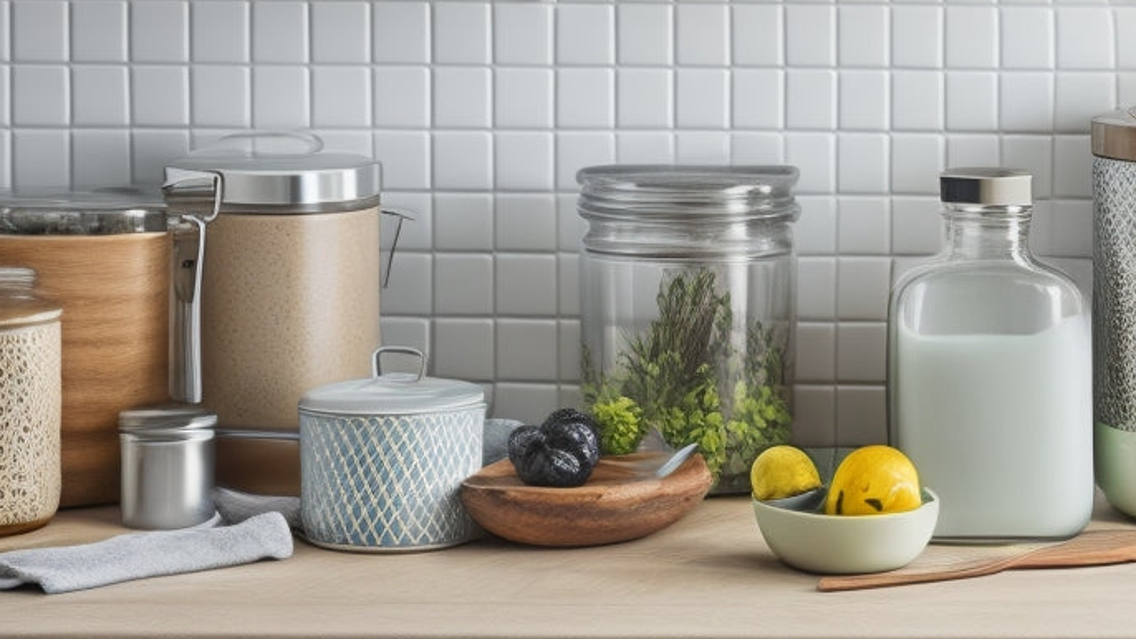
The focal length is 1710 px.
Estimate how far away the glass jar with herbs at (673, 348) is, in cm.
189.9
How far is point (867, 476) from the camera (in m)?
1.63
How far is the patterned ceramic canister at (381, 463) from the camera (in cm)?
169.2
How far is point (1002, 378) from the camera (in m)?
1.73
